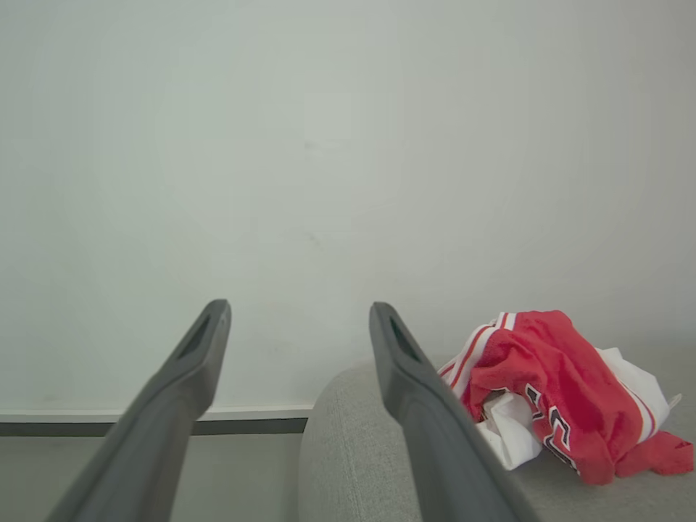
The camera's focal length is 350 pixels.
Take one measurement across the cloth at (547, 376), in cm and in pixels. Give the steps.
Physical size ≈ 15.3 cm
Edges: (503, 313), (617, 475)
Size in the image = √((617 - 503)² + (475 - 313)²) = 198 px
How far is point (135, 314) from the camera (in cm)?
66.6
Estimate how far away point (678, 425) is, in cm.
29.3
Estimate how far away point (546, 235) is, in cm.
63.1
